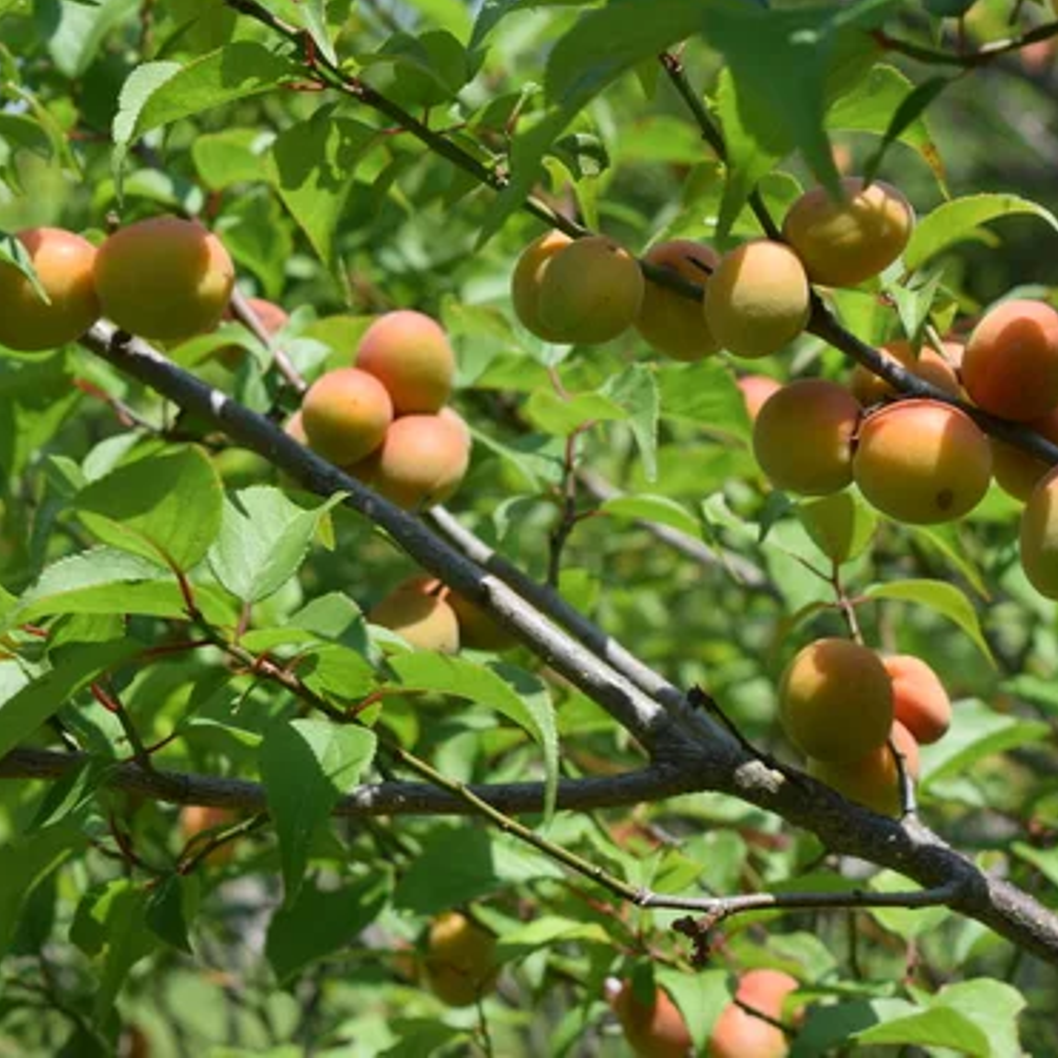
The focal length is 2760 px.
* **the cluster of apricot at pixel (725, 280) length estimate:** 107 millimeters.
